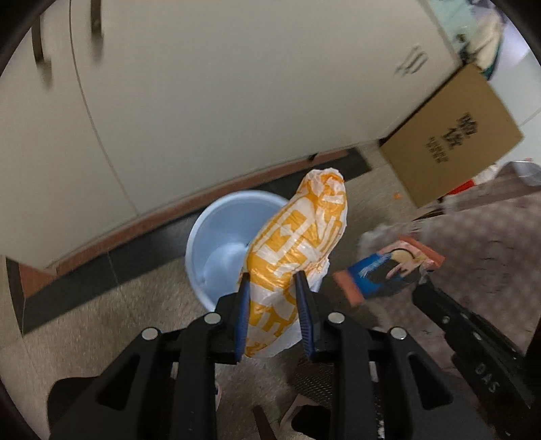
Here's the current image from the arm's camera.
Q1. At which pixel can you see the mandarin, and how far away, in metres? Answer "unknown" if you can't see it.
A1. unknown

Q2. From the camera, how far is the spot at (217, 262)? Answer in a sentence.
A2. I'd say 0.530m.

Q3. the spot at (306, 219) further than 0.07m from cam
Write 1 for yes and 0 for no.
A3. 1

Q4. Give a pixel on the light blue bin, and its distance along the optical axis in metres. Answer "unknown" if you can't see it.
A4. (216, 243), 0.517m

